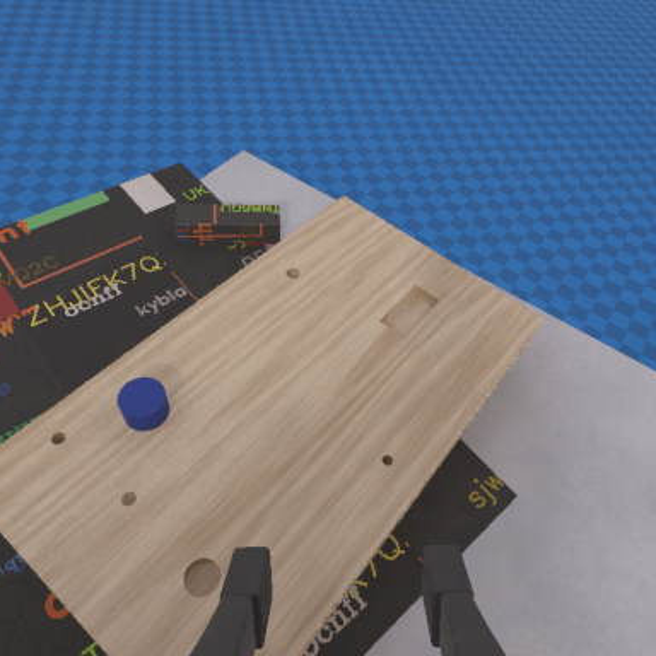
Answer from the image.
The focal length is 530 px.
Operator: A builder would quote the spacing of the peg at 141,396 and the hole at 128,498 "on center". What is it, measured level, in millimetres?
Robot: 34mm
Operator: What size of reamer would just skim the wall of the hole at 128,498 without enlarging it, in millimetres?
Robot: 5mm
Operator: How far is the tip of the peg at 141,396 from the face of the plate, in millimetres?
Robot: 11mm
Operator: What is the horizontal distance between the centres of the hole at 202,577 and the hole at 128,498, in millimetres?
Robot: 38mm
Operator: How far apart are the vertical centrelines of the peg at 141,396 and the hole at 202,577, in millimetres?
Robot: 65mm
